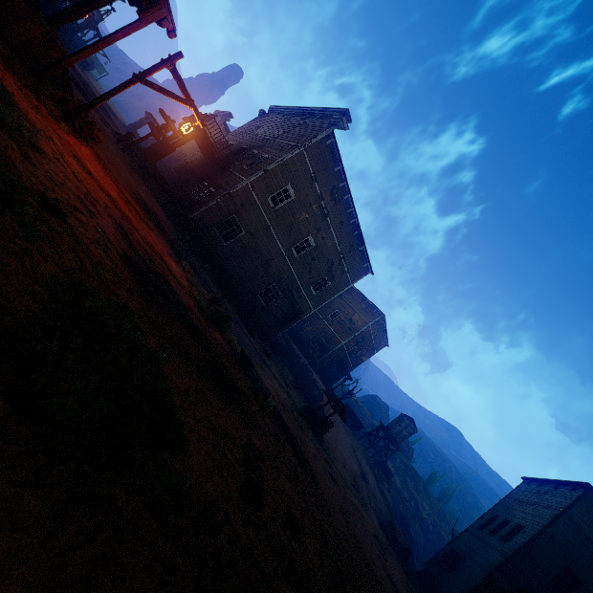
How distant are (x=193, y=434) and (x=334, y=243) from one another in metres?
20.9

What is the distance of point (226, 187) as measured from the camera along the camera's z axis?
1849 centimetres

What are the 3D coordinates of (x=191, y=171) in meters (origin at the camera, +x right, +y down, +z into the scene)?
(-8.39, -10.00, 24.40)

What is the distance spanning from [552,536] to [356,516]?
13.3 m

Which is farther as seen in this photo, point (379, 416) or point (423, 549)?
point (379, 416)

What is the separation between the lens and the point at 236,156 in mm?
22079

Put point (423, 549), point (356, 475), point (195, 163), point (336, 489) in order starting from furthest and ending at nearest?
point (423, 549)
point (195, 163)
point (356, 475)
point (336, 489)

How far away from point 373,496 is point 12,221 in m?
29.0

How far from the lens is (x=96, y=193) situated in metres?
6.28

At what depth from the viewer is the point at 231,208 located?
60.6ft

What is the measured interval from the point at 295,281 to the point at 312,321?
56.9 feet

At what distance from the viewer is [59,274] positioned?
302 cm

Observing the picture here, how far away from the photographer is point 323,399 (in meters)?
27.8

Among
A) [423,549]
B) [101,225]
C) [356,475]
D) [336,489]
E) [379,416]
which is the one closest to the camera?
[101,225]

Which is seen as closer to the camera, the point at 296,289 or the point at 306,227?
the point at 306,227

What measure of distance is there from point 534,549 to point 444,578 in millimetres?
5977

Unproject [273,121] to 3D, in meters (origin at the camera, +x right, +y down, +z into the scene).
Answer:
(-1.98, -14.66, 25.68)

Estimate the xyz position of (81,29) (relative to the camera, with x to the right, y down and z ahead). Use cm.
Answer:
(-2232, -2780, 3157)

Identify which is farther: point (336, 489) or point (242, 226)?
point (242, 226)

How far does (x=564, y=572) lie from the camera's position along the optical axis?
52.5 ft

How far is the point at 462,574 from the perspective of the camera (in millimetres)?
18122

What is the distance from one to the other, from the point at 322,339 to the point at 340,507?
86.4 feet

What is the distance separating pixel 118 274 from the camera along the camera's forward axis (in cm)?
454
